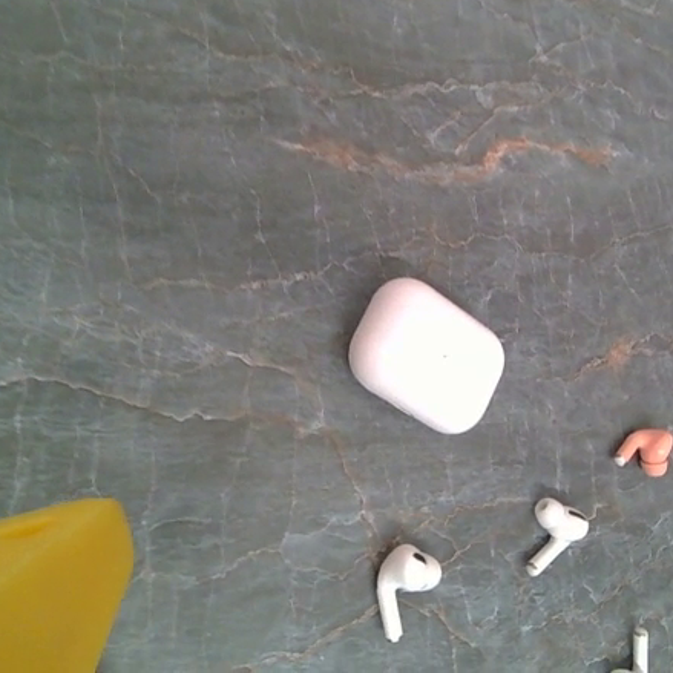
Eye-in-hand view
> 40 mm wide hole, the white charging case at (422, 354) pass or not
Nope.
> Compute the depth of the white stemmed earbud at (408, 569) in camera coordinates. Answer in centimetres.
20.8 cm.
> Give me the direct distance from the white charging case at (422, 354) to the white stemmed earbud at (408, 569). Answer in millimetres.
74 mm.
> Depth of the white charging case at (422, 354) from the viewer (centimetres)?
21.5 cm.
